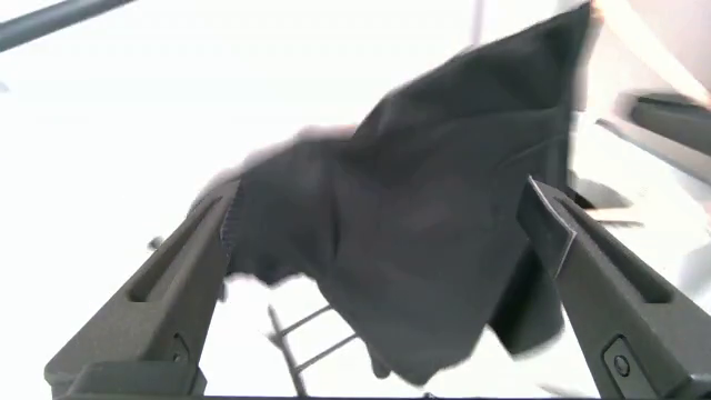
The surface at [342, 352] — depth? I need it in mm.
about 1191 millimetres
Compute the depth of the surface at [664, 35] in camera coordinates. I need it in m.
about 1.257 metres
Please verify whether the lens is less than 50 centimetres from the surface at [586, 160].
no
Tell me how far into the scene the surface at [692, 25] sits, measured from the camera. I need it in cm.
about 118.6 centimetres
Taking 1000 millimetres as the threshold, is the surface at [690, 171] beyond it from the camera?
yes
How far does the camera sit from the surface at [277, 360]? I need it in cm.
about 120.7 centimetres
